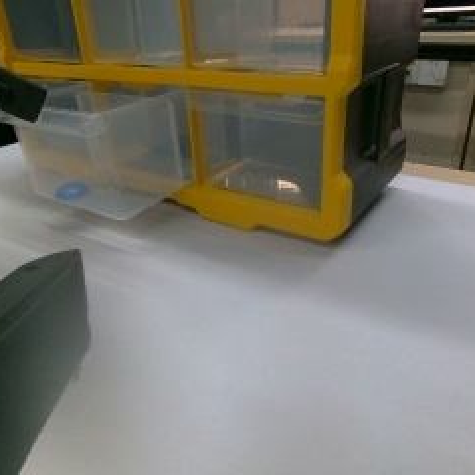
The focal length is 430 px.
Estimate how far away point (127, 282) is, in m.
0.29
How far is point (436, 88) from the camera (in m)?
1.46
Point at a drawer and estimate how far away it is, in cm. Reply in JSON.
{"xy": [99, 149], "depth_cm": 29.4}
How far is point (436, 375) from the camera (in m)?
0.21
